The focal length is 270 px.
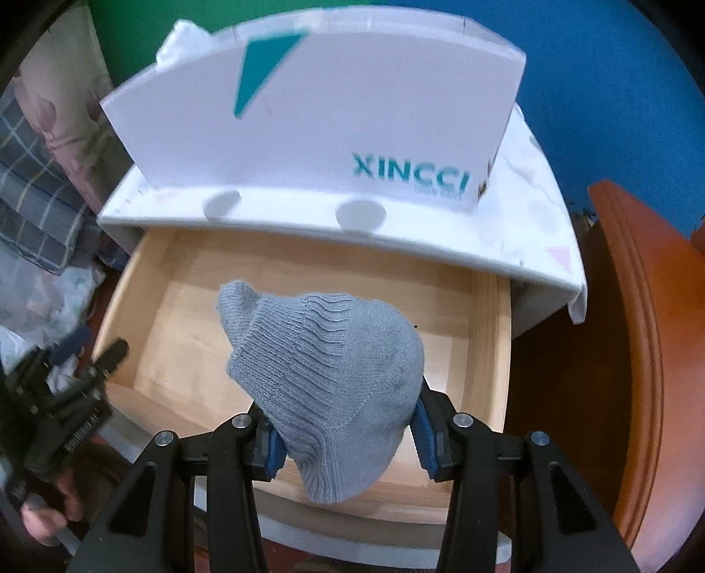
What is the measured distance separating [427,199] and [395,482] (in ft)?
0.806

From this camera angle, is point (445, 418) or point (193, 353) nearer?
point (445, 418)

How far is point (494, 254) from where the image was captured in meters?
0.145

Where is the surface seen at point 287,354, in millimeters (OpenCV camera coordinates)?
(-19, 17, 78)

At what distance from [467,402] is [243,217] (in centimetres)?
23.8

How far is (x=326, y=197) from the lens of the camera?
6.53 inches

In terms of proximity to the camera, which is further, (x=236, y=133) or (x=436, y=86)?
(x=236, y=133)

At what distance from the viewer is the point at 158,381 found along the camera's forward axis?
0.863 ft

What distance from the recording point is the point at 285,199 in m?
0.168

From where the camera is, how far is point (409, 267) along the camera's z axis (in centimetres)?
30.4

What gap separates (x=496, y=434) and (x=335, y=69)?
16.0 cm

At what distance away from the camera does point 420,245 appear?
150mm

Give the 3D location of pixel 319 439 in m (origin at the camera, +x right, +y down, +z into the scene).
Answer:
(-0.010, 0.045, 0.078)

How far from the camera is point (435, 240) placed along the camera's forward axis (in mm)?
150

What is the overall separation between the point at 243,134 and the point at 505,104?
0.481 ft

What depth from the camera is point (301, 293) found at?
0.298m

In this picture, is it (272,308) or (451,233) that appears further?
(451,233)

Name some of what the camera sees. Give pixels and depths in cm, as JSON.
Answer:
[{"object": "grey knitted garment", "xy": [326, 379], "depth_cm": 7.9}, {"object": "open wooden drawer", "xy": [176, 282], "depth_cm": 31.8}]
